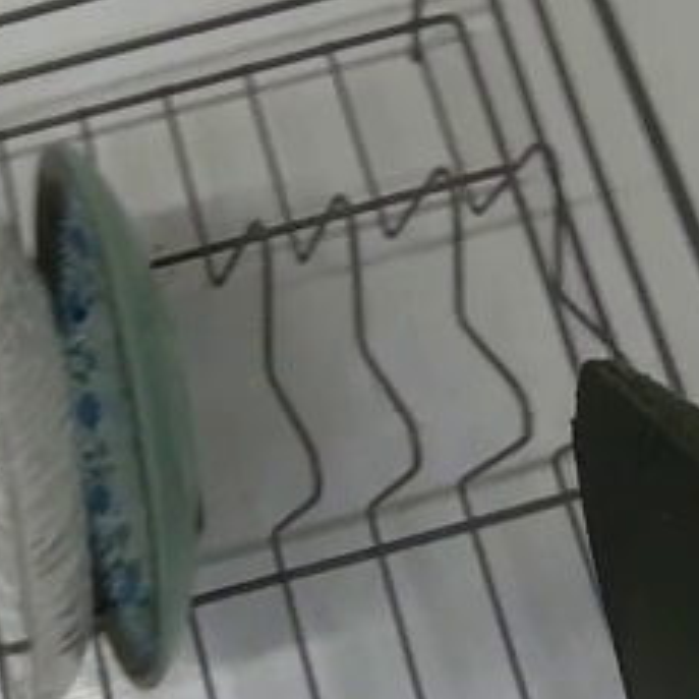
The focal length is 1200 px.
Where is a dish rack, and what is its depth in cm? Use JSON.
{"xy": [340, 56], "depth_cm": 44.4}
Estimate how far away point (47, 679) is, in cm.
30.7
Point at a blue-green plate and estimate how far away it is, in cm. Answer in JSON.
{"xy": [114, 318], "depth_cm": 28.0}
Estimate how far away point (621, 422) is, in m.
0.130
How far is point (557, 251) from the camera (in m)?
0.412
